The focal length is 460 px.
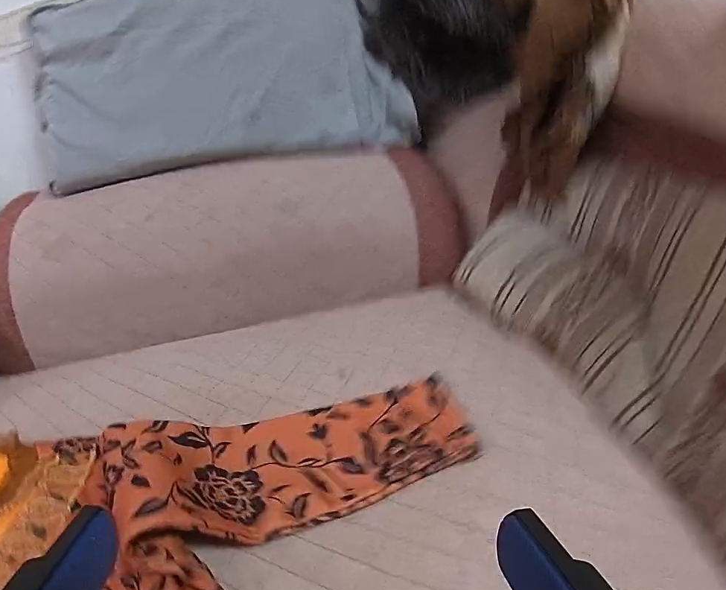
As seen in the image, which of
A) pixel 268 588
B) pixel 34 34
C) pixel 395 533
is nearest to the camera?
pixel 268 588

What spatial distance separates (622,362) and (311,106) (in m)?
0.636

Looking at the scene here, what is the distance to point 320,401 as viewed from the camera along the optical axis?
467 millimetres

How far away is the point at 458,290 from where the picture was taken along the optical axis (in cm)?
69.5

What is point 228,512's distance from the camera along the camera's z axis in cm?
32.5

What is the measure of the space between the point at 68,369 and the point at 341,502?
409 millimetres

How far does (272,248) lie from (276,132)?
22.3 cm

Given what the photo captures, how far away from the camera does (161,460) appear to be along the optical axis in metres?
0.329

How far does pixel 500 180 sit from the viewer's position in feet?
2.389

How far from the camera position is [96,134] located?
658mm

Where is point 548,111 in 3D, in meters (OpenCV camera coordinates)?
(0.283, -0.283, 0.620)

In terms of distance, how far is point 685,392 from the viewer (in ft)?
1.183

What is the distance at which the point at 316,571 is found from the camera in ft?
0.954

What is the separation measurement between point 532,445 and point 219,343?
39.3cm

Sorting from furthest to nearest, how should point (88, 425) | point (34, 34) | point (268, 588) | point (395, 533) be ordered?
point (34, 34)
point (88, 425)
point (395, 533)
point (268, 588)

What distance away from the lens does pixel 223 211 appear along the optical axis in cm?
67.5

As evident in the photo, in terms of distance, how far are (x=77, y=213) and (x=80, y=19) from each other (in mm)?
378

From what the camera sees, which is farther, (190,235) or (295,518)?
(190,235)

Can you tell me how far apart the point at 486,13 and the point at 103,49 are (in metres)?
0.697

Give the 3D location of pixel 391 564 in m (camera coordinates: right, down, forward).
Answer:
(0.026, 0.195, 0.299)

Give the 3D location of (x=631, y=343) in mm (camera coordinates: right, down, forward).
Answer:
(300, 40, 449)

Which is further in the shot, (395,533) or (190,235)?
(190,235)

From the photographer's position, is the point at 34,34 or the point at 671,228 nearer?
the point at 671,228
